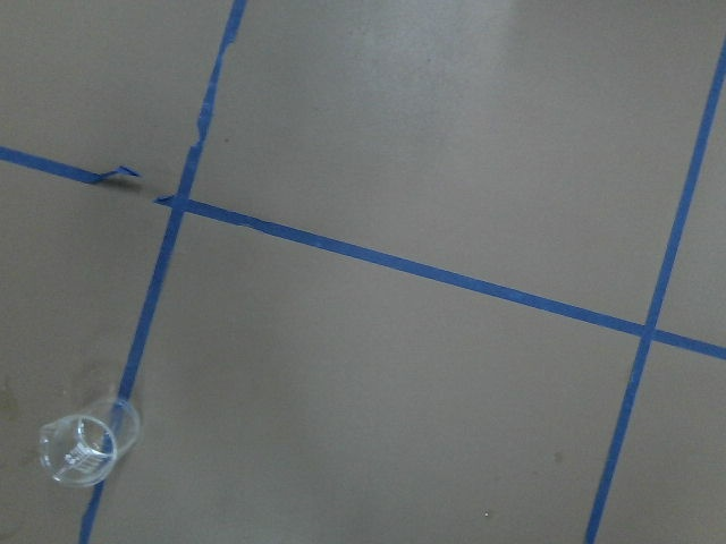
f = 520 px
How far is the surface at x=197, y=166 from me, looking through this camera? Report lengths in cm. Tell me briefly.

It's roughly 40.9 centimeters from the lens.

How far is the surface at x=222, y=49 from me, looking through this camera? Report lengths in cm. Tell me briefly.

It's roughly 40.9 centimeters from the lens.

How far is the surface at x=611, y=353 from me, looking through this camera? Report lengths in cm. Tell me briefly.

It's roughly 44.3 centimeters from the lens.

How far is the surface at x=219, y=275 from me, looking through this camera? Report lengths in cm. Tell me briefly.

It's roughly 41.3 centimeters from the lens.

